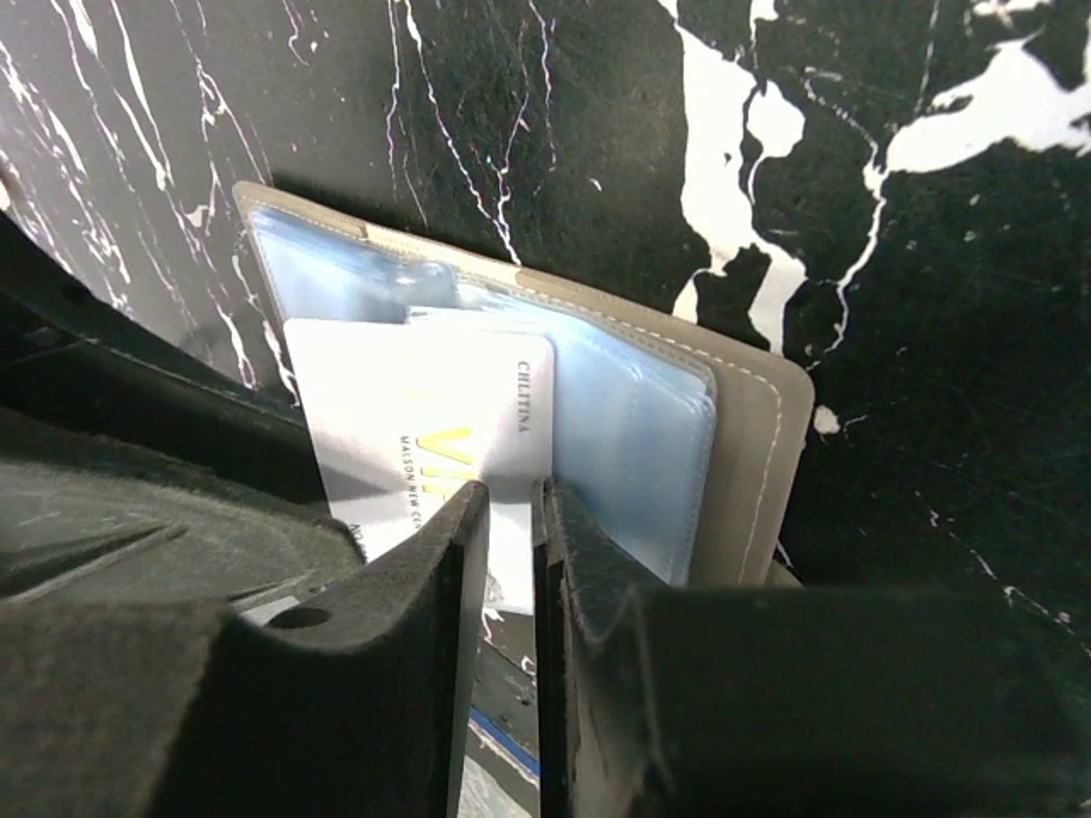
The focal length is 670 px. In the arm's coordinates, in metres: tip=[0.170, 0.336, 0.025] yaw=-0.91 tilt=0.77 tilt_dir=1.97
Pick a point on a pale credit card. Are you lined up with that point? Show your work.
Pale credit card: at (418, 409)
Going straight down, the gripper lands at: (512, 488)
Offset right in the image: about -0.018 m
Offset up in the image: about 0.019 m
Image right, in the arm's axes = (cos(yaw), sin(yaw)) = (cos(-0.91), sin(-0.91)) = (0.614, -0.790)
Image up, in the arm's axes = (-sin(yaw), cos(yaw)) = (0.790, 0.614)
Move = offset right * image right + offset up * image up = -0.018 * (0.614, -0.790) + 0.019 * (0.790, 0.614) = (0.004, 0.026) m
Goal = tip + move = (0.170, 0.336) + (0.004, 0.026) = (0.174, 0.362) m
Distance to move = sqrt(0.004^2 + 0.026^2) = 0.026 m
Lined up (within 0.02 m)? 0.026 >= 0.02, so no
